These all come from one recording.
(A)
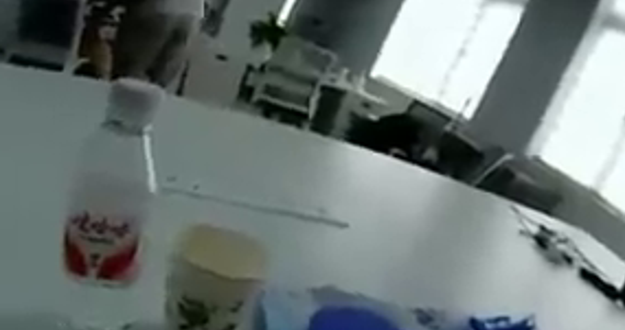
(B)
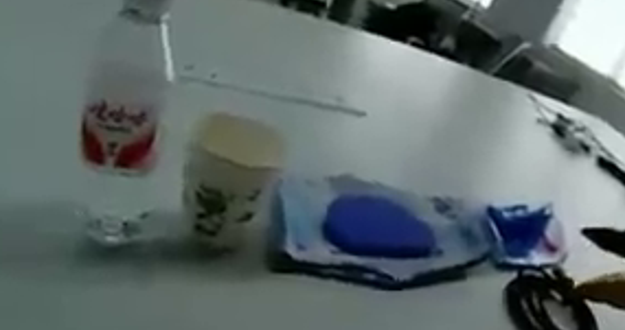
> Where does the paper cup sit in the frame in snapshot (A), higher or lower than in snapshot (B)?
lower
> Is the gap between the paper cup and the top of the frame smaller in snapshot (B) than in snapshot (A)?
yes
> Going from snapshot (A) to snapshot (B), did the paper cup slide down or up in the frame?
up
